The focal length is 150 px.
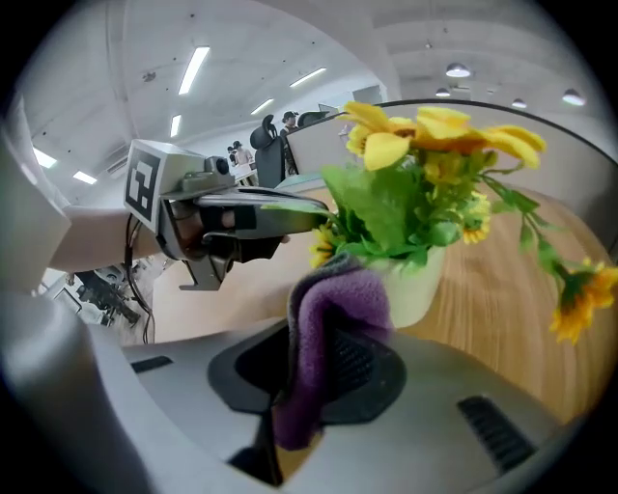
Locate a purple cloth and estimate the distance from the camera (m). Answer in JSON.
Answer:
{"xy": [338, 289], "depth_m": 0.090}

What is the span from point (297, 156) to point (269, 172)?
0.244 m

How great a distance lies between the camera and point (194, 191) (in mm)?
97

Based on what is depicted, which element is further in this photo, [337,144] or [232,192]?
[337,144]

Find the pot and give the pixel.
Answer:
(417, 286)

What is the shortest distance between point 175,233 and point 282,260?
167mm

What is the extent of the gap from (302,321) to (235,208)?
9.4cm

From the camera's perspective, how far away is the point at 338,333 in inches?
3.14

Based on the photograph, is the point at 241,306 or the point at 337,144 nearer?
the point at 241,306

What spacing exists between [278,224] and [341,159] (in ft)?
1.975

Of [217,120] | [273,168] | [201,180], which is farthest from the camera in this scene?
[217,120]

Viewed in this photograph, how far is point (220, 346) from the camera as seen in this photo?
0.055 metres

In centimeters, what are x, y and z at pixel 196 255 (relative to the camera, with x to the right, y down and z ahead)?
(-9.8, 1.0, 10.8)

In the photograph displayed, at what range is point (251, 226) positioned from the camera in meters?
0.110

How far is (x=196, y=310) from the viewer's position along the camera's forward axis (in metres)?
0.192

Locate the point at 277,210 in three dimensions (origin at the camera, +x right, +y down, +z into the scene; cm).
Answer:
(-2.3, -2.5, 10.8)

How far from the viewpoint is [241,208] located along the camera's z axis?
10.3 centimetres

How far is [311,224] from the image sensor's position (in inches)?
4.65

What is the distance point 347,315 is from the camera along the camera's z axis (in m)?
0.089
